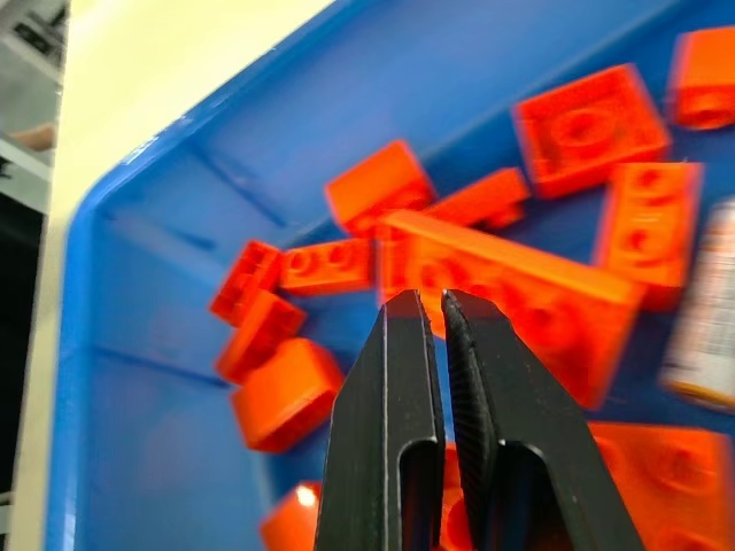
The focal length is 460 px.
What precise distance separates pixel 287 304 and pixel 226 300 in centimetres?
2.6

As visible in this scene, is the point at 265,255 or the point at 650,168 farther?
the point at 265,255

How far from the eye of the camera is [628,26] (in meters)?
0.155

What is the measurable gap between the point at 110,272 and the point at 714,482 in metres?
0.164

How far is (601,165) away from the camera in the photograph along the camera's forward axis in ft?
0.431

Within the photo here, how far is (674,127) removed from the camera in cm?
13.9

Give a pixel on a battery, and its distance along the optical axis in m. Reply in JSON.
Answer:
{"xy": [706, 303], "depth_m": 0.105}

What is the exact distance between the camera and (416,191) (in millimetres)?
154

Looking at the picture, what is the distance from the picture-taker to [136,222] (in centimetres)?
15.6

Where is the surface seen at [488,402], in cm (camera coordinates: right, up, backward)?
(1.8, -1.8, -6.3)

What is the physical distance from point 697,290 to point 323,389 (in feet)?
0.335

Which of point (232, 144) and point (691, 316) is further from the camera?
point (232, 144)

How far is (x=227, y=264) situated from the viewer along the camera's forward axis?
0.183 metres

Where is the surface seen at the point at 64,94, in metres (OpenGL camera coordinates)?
(-0.250, 0.153, -0.378)

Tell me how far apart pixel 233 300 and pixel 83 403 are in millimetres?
65

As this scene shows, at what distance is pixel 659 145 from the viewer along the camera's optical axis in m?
0.125

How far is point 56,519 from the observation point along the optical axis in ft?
0.335
